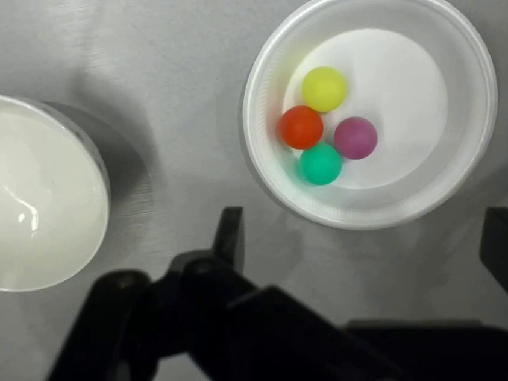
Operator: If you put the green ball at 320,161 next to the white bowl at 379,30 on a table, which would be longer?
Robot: The white bowl
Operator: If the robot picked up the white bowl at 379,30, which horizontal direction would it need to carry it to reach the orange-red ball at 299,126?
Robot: Left
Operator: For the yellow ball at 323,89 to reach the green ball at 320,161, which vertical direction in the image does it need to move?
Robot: Down
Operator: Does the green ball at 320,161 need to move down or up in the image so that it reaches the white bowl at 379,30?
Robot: Up
